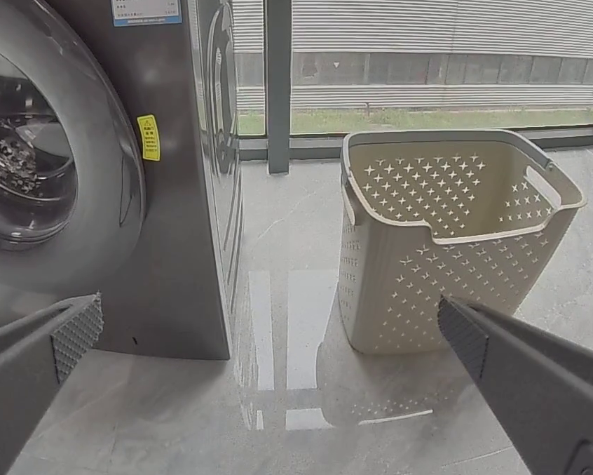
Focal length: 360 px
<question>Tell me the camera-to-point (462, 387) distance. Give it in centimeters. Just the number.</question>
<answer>65.8</answer>
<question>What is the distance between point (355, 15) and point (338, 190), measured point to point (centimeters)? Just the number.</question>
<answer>52.3</answer>
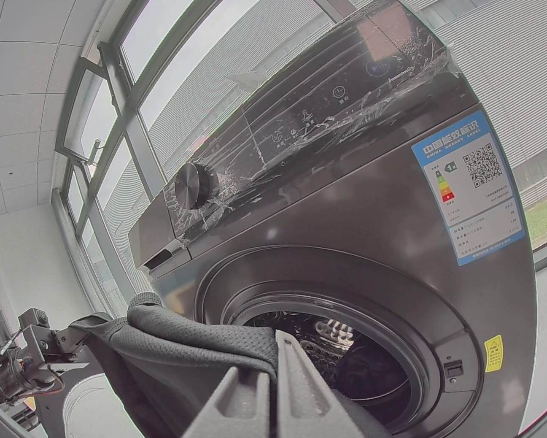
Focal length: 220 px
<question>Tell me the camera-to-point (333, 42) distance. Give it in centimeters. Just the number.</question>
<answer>15.5</answer>
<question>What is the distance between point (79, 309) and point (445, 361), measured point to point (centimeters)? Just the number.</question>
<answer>397.1</answer>
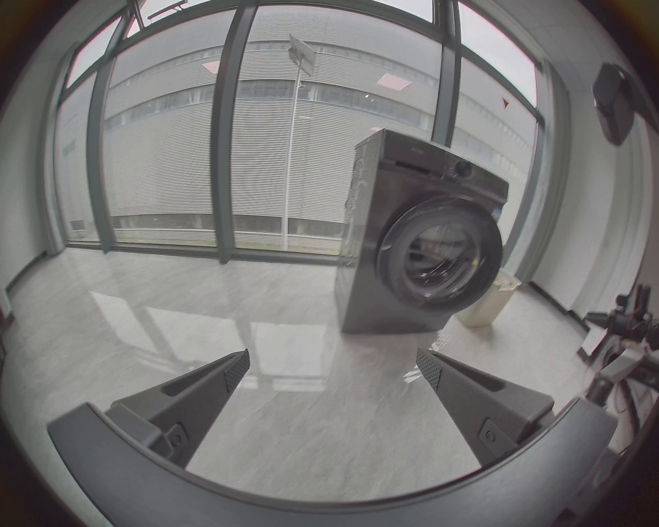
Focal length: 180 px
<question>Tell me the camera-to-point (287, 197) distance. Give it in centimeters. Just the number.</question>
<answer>117.8</answer>
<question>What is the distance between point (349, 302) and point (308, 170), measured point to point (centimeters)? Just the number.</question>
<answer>90.0</answer>
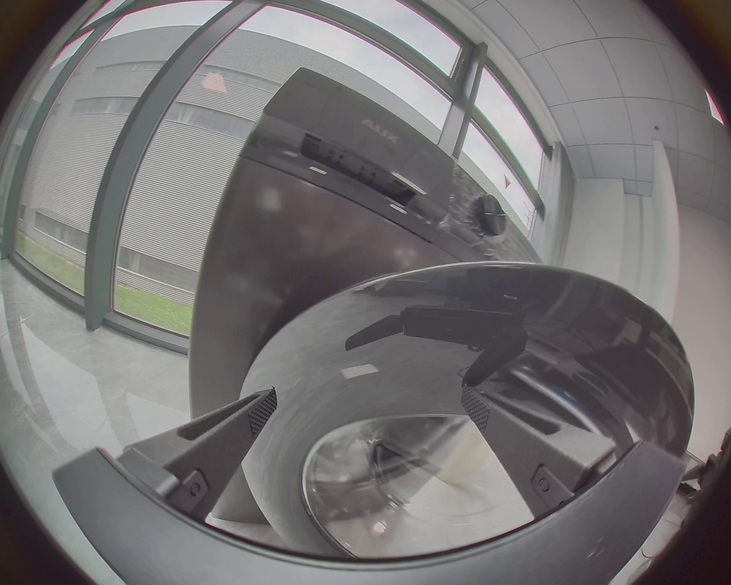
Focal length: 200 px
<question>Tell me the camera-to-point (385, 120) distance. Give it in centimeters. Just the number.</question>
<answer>16.4</answer>
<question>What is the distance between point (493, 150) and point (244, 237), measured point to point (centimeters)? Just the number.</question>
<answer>185.5</answer>
